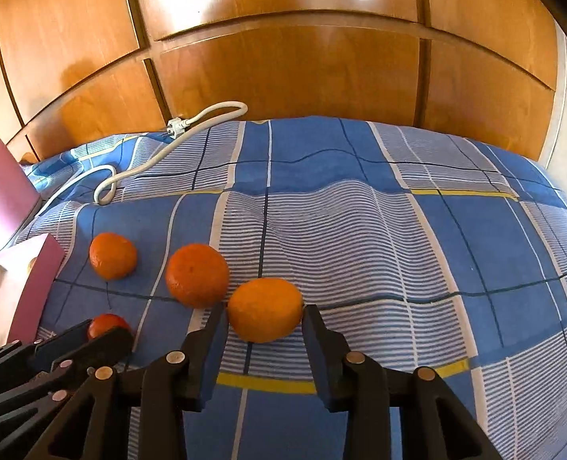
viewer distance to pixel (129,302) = 146 mm
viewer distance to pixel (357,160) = 232 mm
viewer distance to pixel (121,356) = 107 mm
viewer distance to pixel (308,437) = 84 mm
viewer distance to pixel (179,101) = 306 mm
